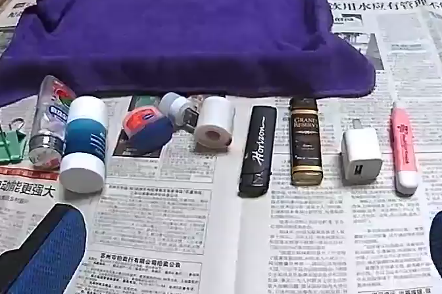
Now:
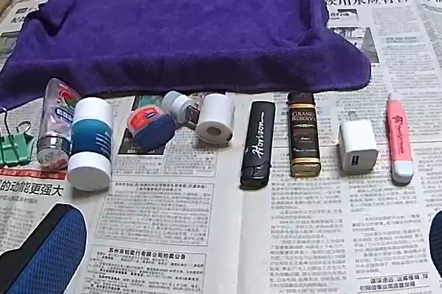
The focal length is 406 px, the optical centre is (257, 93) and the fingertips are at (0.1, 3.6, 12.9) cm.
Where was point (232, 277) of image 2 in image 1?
[229, 287]
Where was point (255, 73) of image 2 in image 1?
[257, 77]
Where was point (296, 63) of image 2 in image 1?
[299, 67]
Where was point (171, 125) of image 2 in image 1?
[169, 128]
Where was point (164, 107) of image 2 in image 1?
[162, 109]
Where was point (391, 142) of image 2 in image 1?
[396, 152]
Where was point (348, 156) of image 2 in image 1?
[351, 165]
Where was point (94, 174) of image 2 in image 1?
[87, 175]
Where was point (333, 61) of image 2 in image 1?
[338, 66]
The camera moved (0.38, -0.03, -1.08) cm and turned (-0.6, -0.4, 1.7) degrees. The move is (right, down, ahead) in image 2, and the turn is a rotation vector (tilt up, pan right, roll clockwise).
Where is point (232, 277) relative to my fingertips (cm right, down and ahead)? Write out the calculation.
Match in image 1: (229, 287)
Lens distortion: too large to triangulate
Estimated depth ≈ 24.8 cm
Right of the camera ≈ -1.7 cm
Down from the camera ≈ 12.1 cm
From the fingertips = (right, down, depth) - fingertips = (-1.7, 12.1, 24.8) - (0.1, 3.6, 12.9) = (-1.8, 8.5, 11.9) cm
Between the fingers? no
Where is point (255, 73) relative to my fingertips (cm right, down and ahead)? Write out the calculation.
Match in image 1: (257, 77)
Lens distortion: small
Without the rotation = (257, 77) rotated by (0.6, 0.4, -1.7) degrees = (259, 73)
Disparity in x = 259 - 255 = 4 px, too small to triangulate
Estimated depth ≈ 35.4 cm
Right of the camera = (x - centre x) × depth / focal length = (255 - 257) × 35.4 / 406 = -0.2 cm
Down from the camera = (y - centre y) × depth / focal length = (73 - 93) × 35.4 / 406 = -1.7 cm
From the fingertips = (right, down, depth) - fingertips = (-0.2, -1.7, 35.4) - (0.1, 3.6, 12.9) = (-0.3, -5.3, 22.5) cm
Between the fingers? no
